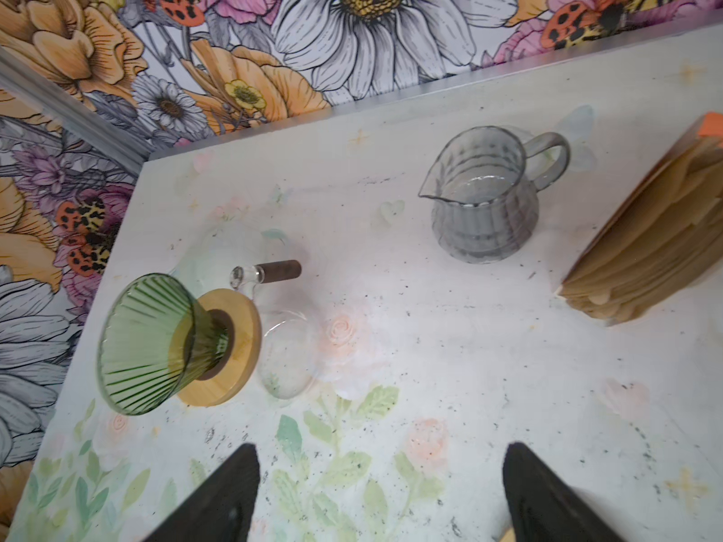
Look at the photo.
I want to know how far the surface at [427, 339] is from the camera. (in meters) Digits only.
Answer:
0.324
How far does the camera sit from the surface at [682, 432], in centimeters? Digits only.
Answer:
21.7
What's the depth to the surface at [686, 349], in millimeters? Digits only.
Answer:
232
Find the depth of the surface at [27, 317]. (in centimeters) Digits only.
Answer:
57.9
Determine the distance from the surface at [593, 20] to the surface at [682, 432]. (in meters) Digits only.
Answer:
0.429
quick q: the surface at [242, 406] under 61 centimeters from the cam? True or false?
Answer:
true
